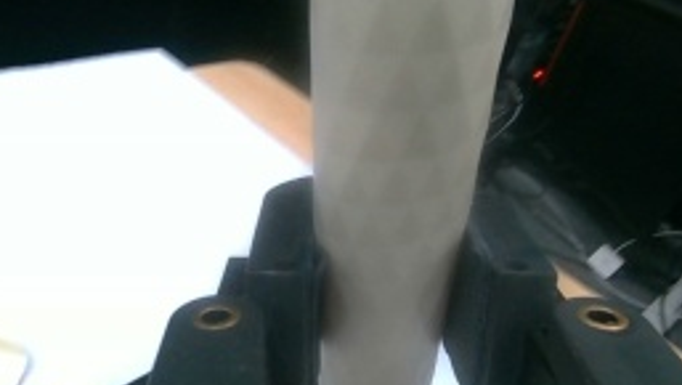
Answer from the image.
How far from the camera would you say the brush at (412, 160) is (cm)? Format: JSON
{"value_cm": 7.3}

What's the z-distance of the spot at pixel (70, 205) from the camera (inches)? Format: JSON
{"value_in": 12.0}

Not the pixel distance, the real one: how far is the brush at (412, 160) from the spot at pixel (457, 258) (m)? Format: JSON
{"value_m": 0.022}

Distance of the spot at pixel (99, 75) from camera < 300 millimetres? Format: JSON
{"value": false}

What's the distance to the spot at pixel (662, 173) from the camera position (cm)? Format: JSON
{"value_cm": 150.6}

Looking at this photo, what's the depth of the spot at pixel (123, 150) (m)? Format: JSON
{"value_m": 0.355}

